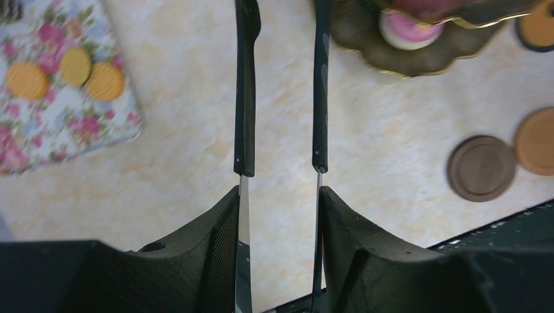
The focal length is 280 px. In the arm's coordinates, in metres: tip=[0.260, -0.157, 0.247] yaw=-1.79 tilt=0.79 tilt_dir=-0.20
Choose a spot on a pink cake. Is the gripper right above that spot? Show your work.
Pink cake: pixel (408, 35)
Spot straight below the gripper: (283, 157)
Error right in the image ≈ 0.141 m
Error up in the image ≈ 0.143 m
Image right, in the arm's axes = (cos(yaw), sin(yaw)) = (cos(-1.79), sin(-1.79)) = (-0.217, -0.976)
Image up, in the arm's axes = (-sin(yaw), cos(yaw)) = (0.976, -0.217)
Move = error right × image right + error up × image up = 0.141 × (-0.217, -0.976) + 0.143 × (0.976, -0.217) = (0.109, -0.169) m
Goal = tip + move = (0.260, -0.157) + (0.109, -0.169) = (0.369, -0.326) m
Length of the move = √(0.109² + (-0.169)²) = 0.201 m
Lined up (within 0.02 m)? 0.201 ≥ 0.02, so no
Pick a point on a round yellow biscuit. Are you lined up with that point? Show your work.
Round yellow biscuit: pixel (25, 75)
Spot straight below the gripper: (283, 157)
Error right in the image ≈ -0.328 m
Error up in the image ≈ 0.103 m
Image right, in the arm's axes = (cos(yaw), sin(yaw)) = (cos(-1.79), sin(-1.79)) = (-0.217, -0.976)
Image up, in the arm's axes = (-sin(yaw), cos(yaw)) = (0.976, -0.217)
Move = error right × image right + error up × image up = -0.328 × (-0.217, -0.976) + 0.103 × (0.976, -0.217) = (0.172, 0.298) m
Goal = tip + move = (0.260, -0.157) + (0.172, 0.298) = (0.432, 0.141) m
Length of the move = √(0.172² + 0.298²) = 0.344 m
Lined up (within 0.02 m)? 0.344 ≥ 0.02, so no
